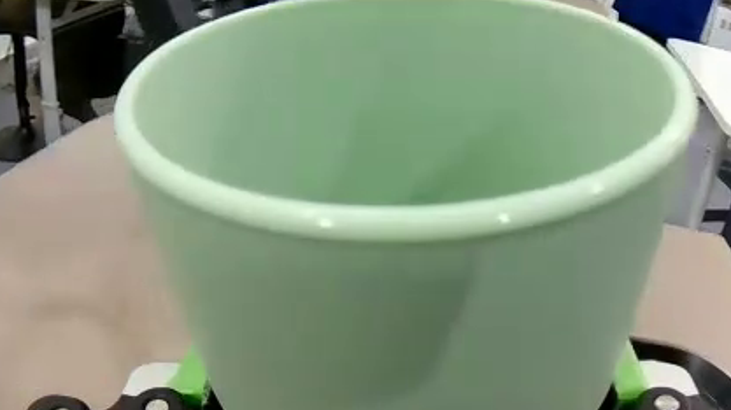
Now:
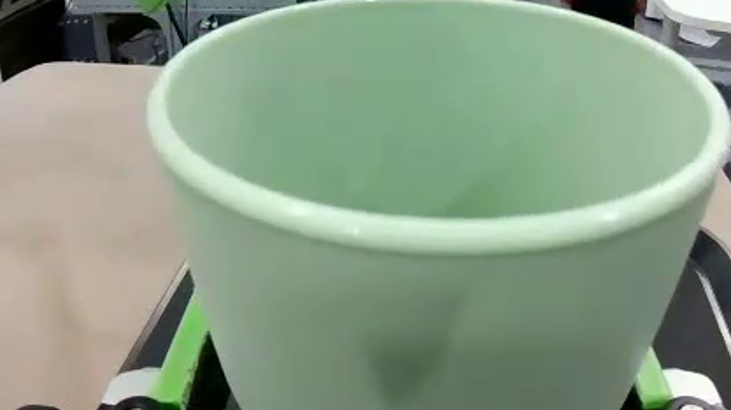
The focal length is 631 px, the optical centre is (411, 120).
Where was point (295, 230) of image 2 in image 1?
on the gripper
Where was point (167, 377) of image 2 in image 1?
on the gripper
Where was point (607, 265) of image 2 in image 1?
on the gripper
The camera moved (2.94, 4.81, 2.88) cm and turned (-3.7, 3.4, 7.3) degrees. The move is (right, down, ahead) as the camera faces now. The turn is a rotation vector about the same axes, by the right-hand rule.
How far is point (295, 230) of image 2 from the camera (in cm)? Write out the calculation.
Match in image 1: it moves with the camera, so can't triangulate
Estimated depth ≈ 5.7 cm
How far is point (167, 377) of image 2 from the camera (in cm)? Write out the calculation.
Match in image 1: it moves with the camera, so can't triangulate
Estimated depth ≈ 9.7 cm
